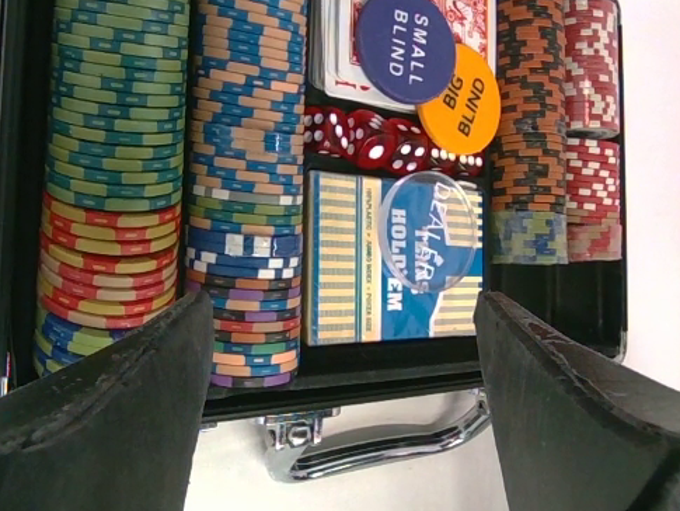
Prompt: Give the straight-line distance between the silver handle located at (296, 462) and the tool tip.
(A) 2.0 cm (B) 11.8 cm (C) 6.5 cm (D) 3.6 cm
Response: (B) 11.8 cm

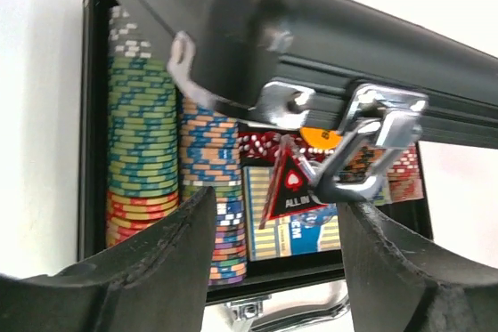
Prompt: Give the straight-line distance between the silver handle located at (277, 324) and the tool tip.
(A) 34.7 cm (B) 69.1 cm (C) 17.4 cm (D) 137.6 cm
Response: (C) 17.4 cm

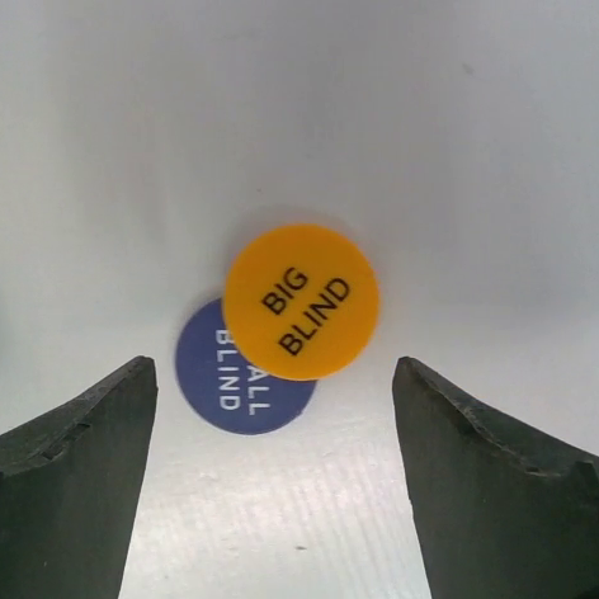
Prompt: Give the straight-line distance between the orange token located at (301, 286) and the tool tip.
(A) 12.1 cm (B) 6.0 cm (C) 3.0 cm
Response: (C) 3.0 cm

